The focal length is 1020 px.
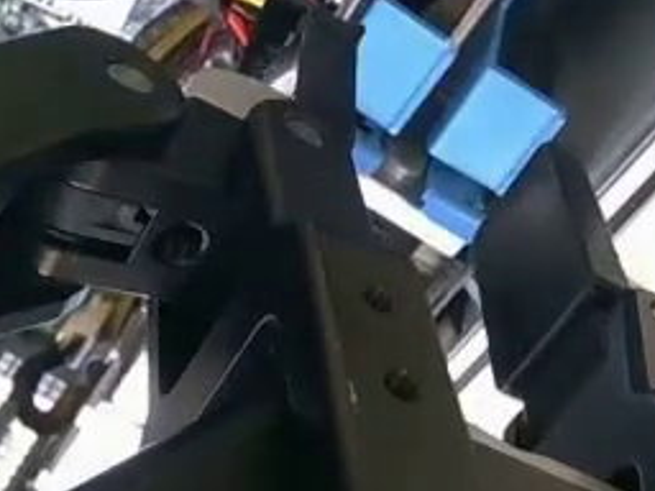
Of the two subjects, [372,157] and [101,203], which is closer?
[101,203]

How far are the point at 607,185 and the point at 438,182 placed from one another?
39 millimetres

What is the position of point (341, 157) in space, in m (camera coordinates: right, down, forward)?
(0.002, -0.010, 0.115)

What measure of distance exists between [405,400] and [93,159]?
4.3 cm

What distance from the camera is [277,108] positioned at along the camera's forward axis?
118 millimetres

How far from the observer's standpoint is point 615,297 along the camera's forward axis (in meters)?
0.124

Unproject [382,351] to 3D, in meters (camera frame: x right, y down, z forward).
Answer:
(0.005, 0.009, 0.085)

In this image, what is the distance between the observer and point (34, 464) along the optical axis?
43.3cm

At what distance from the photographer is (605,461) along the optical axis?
0.345 feet

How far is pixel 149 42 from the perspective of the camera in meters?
0.313

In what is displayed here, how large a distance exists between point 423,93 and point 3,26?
23.1 centimetres

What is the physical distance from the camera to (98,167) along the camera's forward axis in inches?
4.19

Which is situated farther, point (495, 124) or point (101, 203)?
point (495, 124)

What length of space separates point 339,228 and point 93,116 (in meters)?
0.027

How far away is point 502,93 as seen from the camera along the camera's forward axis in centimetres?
21.8

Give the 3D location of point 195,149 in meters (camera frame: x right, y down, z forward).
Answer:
(-0.015, -0.011, 0.115)

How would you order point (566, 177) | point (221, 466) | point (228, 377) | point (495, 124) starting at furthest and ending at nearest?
point (495, 124), point (566, 177), point (228, 377), point (221, 466)

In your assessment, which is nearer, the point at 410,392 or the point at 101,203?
the point at 410,392

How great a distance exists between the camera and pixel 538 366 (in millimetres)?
130

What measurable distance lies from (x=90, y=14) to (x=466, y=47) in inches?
7.90

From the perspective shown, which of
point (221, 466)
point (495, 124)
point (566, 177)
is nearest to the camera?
point (221, 466)

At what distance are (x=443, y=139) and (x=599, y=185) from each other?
0.036 metres

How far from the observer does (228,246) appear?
115mm
